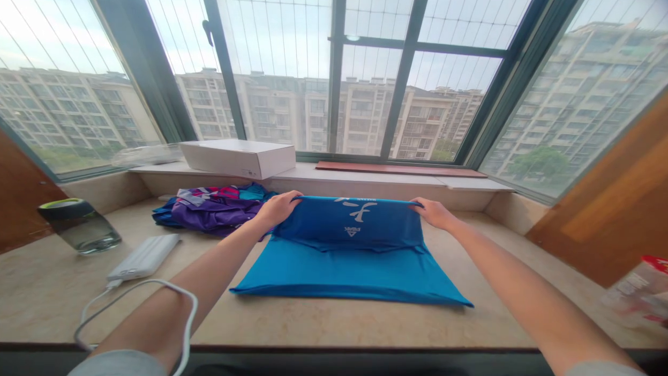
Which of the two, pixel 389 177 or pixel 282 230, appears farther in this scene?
pixel 389 177

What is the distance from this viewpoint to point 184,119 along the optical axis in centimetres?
84.6

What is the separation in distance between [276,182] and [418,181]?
0.59 metres

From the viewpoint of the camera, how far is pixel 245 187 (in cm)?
67.8

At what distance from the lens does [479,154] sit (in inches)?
33.26

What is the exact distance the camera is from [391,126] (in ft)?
2.59

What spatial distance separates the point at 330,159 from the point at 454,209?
2.236 ft

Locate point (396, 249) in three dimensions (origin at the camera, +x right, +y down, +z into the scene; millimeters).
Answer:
(187, 241, 496)

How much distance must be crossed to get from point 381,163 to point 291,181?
0.49 m

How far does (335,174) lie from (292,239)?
37.4cm

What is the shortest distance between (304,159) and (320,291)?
74.7 centimetres

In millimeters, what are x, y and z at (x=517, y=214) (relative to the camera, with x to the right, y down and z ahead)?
(728, 140, 621)

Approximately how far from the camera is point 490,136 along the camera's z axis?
2.591 ft

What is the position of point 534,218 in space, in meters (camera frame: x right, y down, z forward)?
(0.721, 0.145, 0.559)

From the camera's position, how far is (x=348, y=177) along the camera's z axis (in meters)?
0.70

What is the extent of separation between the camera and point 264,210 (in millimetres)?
397

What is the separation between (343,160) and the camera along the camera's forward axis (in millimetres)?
912

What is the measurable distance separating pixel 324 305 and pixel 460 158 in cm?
108.1

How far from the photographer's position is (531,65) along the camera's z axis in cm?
61.4

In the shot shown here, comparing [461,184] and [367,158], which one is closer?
[461,184]

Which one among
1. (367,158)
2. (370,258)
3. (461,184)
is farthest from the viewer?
(367,158)

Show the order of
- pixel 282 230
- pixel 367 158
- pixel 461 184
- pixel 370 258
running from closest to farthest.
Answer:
1. pixel 370 258
2. pixel 282 230
3. pixel 461 184
4. pixel 367 158

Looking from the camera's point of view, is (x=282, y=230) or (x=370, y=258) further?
(x=282, y=230)
